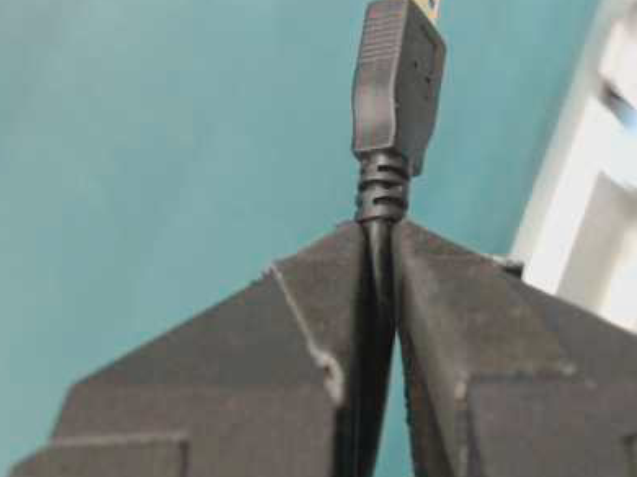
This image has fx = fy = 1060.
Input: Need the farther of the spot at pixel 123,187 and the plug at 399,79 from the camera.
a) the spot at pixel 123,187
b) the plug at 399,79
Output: a
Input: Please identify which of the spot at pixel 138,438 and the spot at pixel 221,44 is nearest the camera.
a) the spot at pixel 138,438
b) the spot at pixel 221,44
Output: a
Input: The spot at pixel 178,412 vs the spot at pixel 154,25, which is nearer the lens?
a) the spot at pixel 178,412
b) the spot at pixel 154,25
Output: a
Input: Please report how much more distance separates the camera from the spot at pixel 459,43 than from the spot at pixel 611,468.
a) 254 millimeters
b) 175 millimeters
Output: b
